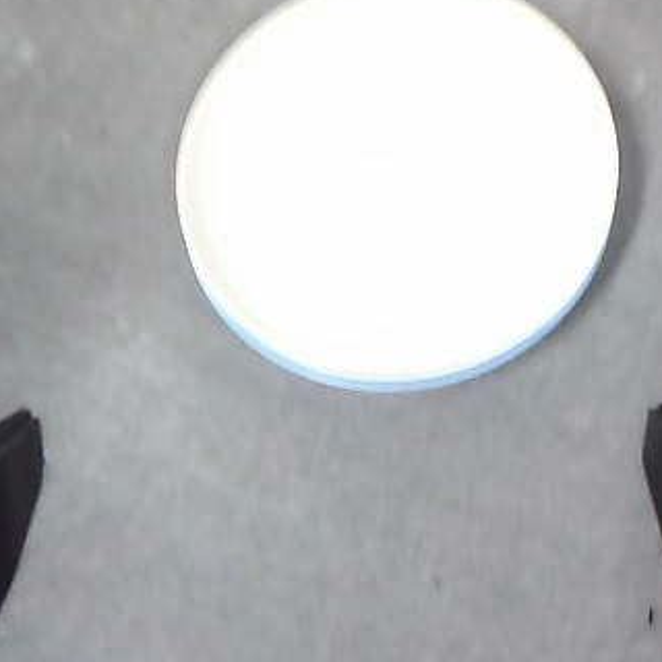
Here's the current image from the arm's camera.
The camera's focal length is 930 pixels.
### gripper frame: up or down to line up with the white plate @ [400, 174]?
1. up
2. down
2.

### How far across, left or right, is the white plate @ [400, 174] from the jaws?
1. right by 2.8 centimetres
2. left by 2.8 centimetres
1.

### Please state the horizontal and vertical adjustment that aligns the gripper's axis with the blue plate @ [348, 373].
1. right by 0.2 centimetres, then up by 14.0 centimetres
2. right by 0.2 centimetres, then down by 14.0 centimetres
2.

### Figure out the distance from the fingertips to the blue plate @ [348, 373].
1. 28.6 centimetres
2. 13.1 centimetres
1.

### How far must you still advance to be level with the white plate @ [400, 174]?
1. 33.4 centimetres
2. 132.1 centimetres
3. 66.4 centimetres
1.

